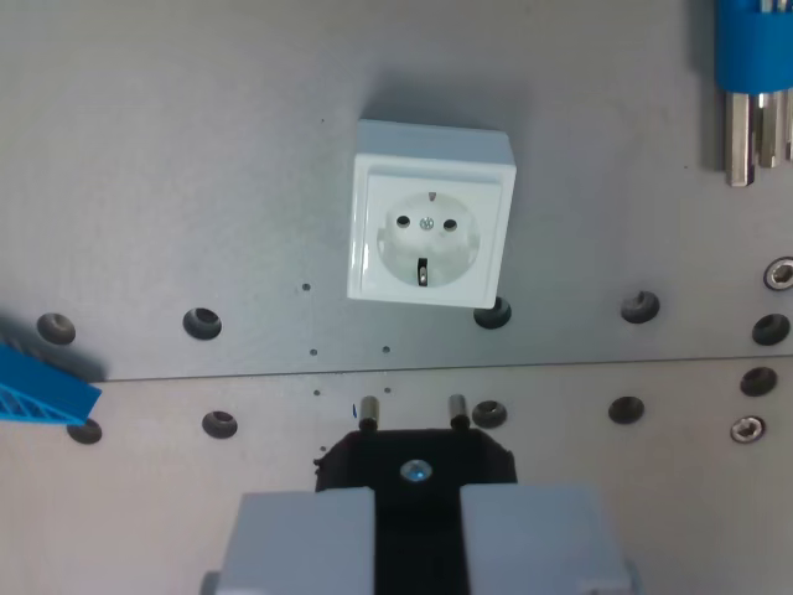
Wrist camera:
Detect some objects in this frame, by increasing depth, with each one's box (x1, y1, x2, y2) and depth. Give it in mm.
blue hex key set: [716, 0, 793, 187]; 283 mm
blue plastic part: [716, 0, 793, 94]; 285 mm
white power socket: [347, 120, 515, 309]; 295 mm
blue plastic part: [0, 345, 102, 425]; 345 mm

